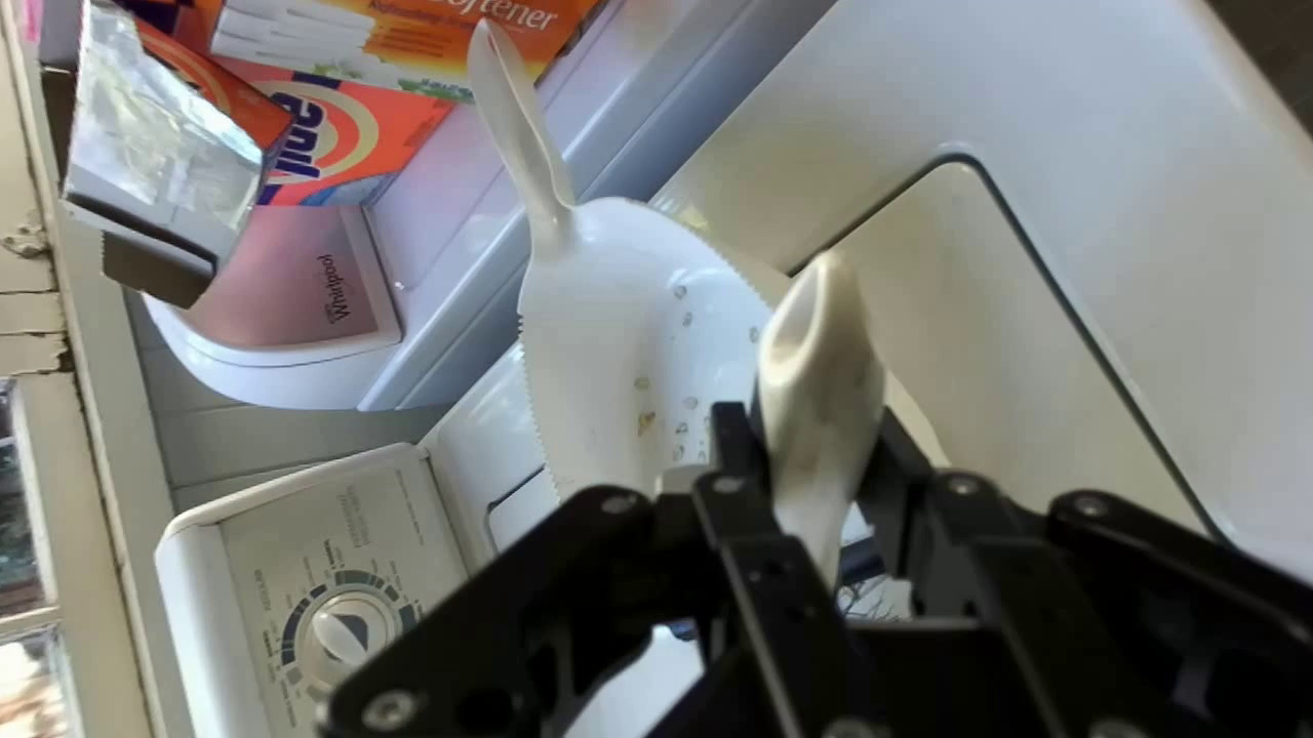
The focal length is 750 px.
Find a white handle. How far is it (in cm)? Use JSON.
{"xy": [818, 365], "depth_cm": 14.4}
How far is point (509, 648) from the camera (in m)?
0.089
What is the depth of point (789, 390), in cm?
14.7
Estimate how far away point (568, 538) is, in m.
0.110
